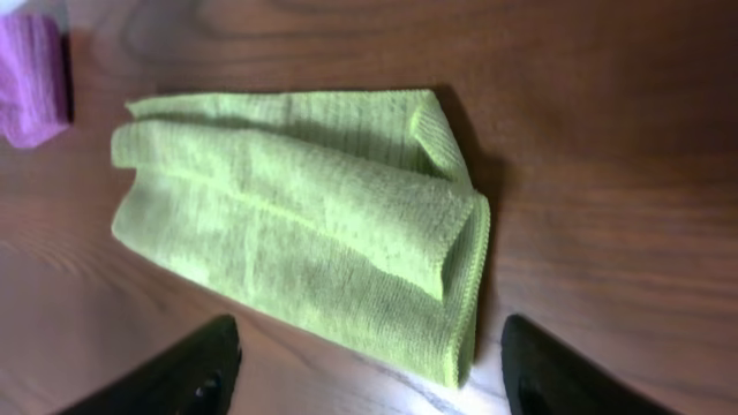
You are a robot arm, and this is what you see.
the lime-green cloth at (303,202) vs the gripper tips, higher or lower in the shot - higher
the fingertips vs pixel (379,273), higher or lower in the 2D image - lower
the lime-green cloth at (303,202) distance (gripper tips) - 12.0 cm
